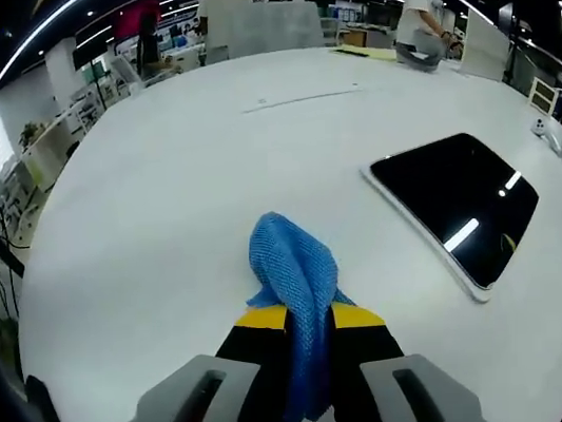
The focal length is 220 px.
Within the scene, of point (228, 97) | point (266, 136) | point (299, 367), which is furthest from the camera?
point (228, 97)

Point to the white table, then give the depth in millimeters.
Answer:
(165, 180), 231 millimeters

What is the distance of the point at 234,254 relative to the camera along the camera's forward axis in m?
0.160

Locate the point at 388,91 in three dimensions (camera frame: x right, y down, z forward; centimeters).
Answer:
(20.8, -23.9, 35.9)

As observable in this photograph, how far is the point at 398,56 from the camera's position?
21.70 inches

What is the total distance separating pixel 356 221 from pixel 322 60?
0.615 m

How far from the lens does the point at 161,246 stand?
0.172 metres

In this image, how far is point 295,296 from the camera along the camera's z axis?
0.343ft

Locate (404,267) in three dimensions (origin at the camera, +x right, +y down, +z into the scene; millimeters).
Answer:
(86, 40, 136)

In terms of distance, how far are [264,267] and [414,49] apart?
1.629 metres

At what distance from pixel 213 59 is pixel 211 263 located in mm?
2204

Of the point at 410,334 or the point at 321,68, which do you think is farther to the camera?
the point at 321,68

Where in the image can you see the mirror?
[458,208]

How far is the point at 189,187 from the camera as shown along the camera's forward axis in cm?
21.7

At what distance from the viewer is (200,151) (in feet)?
0.857

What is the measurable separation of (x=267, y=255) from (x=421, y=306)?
0.106 m

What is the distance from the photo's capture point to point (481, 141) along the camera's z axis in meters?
0.232

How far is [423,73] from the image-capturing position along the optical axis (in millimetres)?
505

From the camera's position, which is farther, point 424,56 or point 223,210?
point 424,56

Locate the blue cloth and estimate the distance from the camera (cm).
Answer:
(293, 275), 11.3 cm
